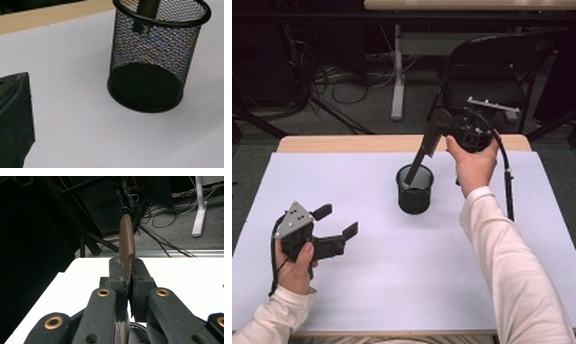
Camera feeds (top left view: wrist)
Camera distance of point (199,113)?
30.4 cm
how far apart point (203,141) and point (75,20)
26.8 cm
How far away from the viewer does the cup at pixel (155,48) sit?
25.9 cm
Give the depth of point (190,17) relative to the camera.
29.2 cm
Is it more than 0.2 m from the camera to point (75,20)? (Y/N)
Y
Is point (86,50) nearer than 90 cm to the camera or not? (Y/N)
Y
